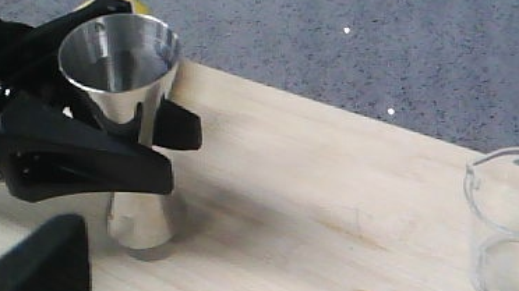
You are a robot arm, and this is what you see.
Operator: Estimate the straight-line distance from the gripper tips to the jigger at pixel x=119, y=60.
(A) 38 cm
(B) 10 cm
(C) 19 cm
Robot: C
